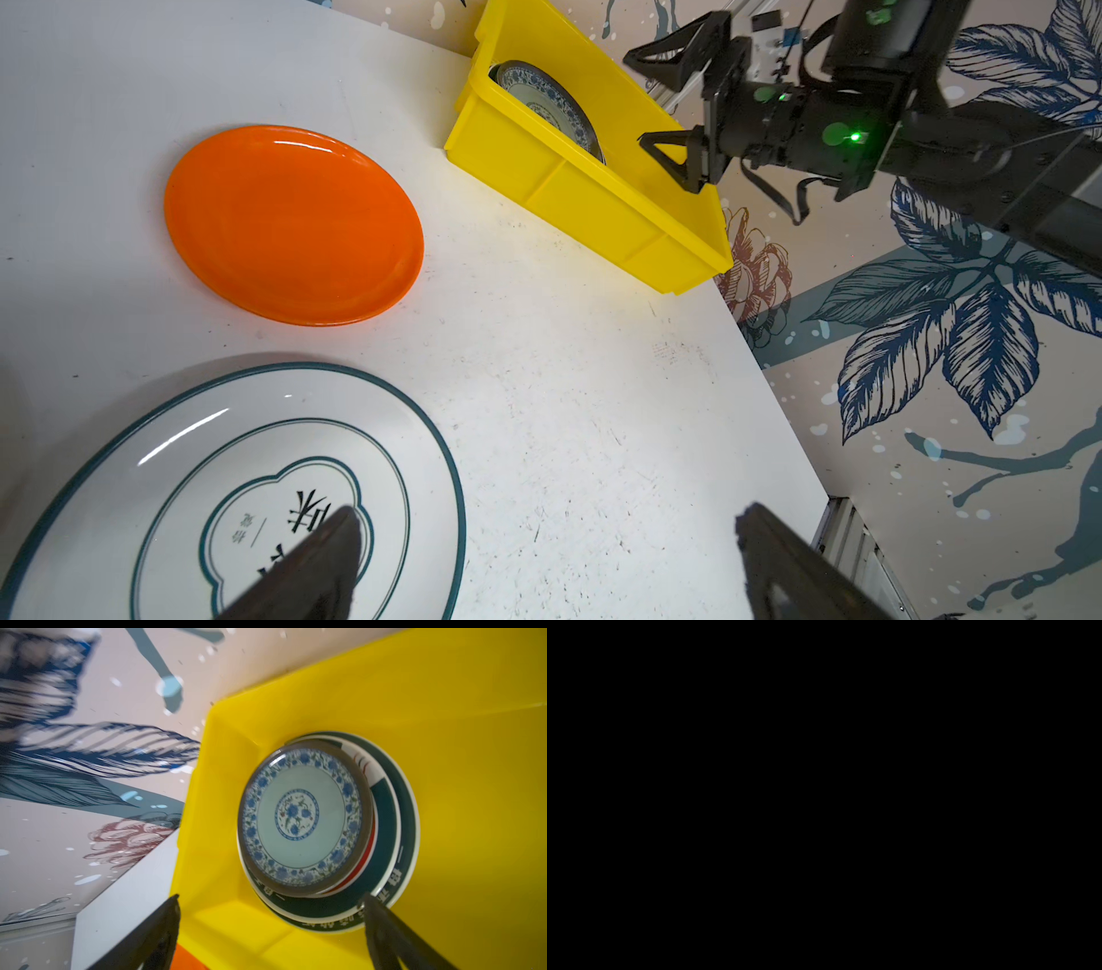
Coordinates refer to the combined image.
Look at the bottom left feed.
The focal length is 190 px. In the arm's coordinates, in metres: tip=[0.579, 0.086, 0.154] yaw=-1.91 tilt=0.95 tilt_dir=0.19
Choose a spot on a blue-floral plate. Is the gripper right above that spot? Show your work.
Blue-floral plate: pixel (302, 818)
Going straight down, the gripper lands at: (336, 888)
Offset right in the image ≈ -0.031 m
Offset up in the image ≈ 0.064 m
Image right, in the arm's axes = (cos(yaw), sin(yaw)) = (cos(-1.91), sin(-1.91)) = (-0.333, -0.943)
Image up, in the arm's axes = (-sin(yaw), cos(yaw)) = (0.943, -0.333)
Move = offset right * image right + offset up * image up = -0.031 * (-0.333, -0.943) + 0.064 * (0.943, -0.333) = (0.071, 0.008) m
New position = tip + move = (0.579, 0.086) + (0.071, 0.008) = (0.650, 0.094) m
Length of the move = sqrt(0.071^2 + 0.008^2) = 0.071 m
Lined up (within 0.02 m)? 0.071 >= 0.02, so no
